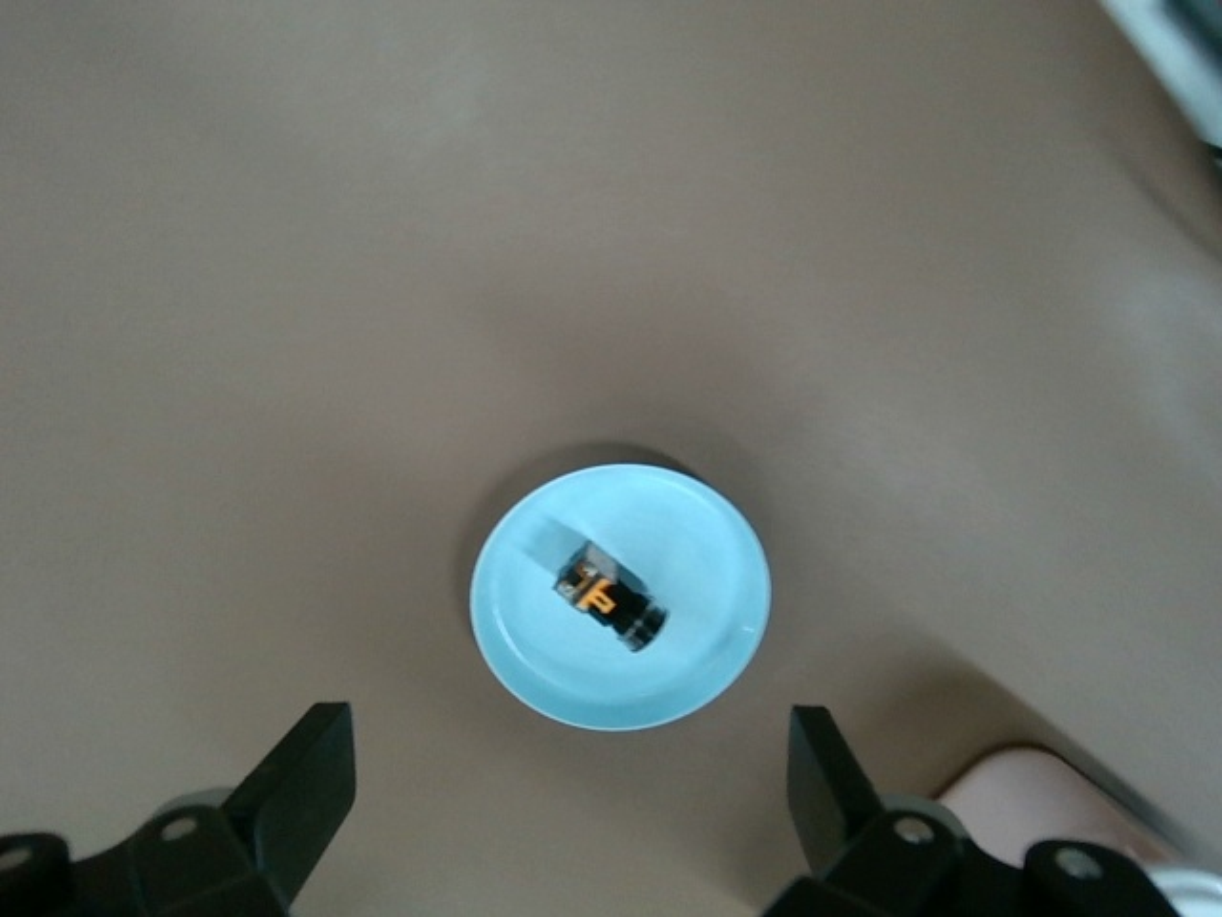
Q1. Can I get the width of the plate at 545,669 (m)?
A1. Around 0.190 m.

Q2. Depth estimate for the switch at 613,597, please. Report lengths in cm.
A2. Around 43.9 cm.

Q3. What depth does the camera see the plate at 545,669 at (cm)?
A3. Around 49.0 cm.

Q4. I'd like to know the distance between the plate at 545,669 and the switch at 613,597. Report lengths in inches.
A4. Around 3.5 in.

